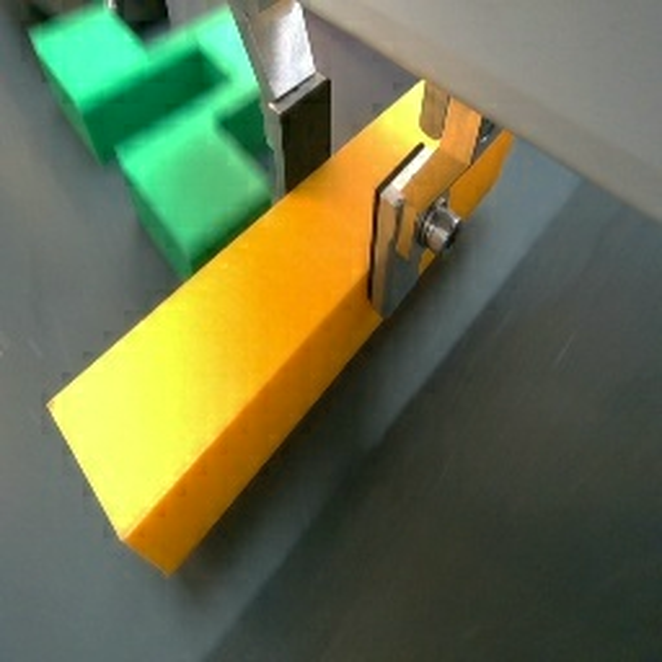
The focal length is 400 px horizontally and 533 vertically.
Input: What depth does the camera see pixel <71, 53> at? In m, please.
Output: About 0.222 m.
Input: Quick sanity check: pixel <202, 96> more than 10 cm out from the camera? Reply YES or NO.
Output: YES.
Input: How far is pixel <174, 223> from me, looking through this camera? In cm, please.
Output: About 17.0 cm.
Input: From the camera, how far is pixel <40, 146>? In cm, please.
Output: About 23.3 cm.
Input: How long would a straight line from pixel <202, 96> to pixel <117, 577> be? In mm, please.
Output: About 206 mm.
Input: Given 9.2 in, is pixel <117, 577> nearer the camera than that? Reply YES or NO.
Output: YES.
